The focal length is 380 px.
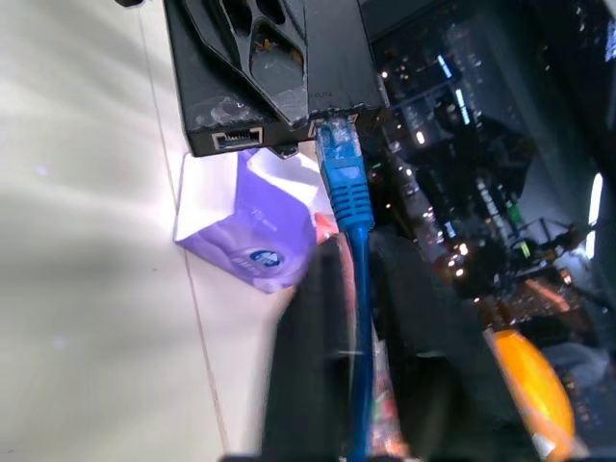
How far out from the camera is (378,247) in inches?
3.44

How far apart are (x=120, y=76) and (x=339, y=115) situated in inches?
11.45

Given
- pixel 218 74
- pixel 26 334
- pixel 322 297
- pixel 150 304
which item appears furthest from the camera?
pixel 150 304

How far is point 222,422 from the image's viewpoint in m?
0.267

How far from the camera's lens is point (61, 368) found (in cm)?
18.5

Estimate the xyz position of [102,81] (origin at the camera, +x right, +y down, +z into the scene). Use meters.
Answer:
(-0.159, -0.119, 0.299)

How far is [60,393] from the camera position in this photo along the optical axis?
0.180 meters

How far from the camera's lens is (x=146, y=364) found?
0.753ft

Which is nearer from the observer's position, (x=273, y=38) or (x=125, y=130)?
(x=273, y=38)

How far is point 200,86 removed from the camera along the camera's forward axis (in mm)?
97

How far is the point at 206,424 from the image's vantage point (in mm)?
253

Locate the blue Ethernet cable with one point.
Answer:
(349,197)

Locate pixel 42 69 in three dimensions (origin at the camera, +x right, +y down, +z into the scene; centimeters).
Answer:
(-17.4, -10.8, 25.1)

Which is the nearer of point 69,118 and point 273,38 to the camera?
point 273,38

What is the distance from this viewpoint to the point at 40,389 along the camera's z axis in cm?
17.3

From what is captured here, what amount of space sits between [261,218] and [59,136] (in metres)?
0.150

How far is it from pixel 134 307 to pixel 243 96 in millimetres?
186
